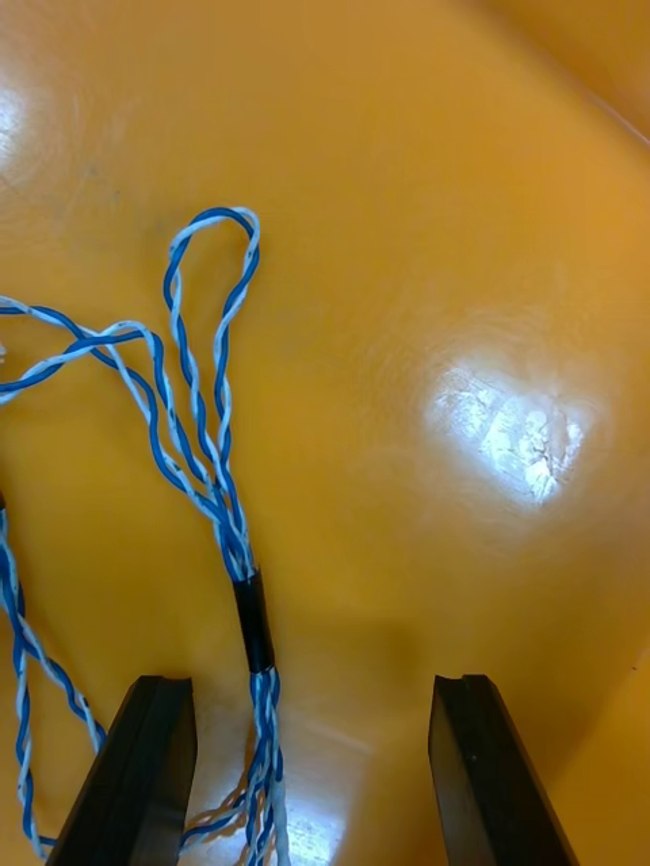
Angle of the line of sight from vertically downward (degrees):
15
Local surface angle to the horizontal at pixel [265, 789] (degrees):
7
